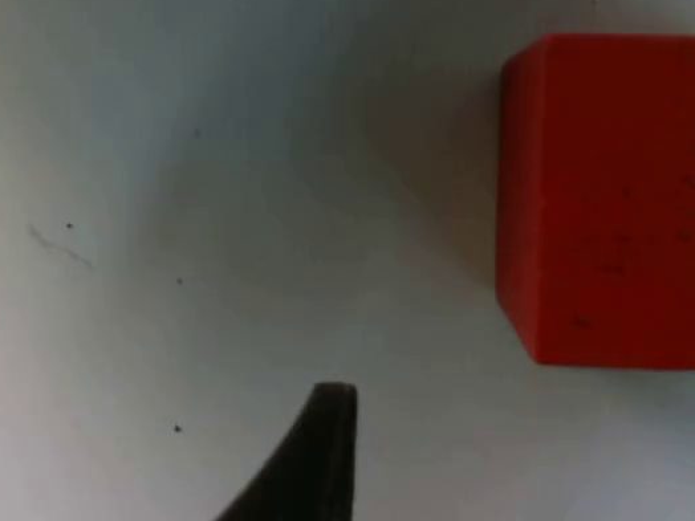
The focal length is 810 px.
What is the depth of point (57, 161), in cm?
16.5
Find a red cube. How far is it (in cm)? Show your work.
Pixel: (661, 195)
Endpoints: (654, 36), (654, 369)
Apparent span = 369 - 36 = 333 px
True span ≈ 4.7 cm
Depth = focal length × true span / apparent span = 810 × 4.7 / 333 = 11.4 cm
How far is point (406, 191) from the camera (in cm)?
16.5
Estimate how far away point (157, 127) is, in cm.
16.4
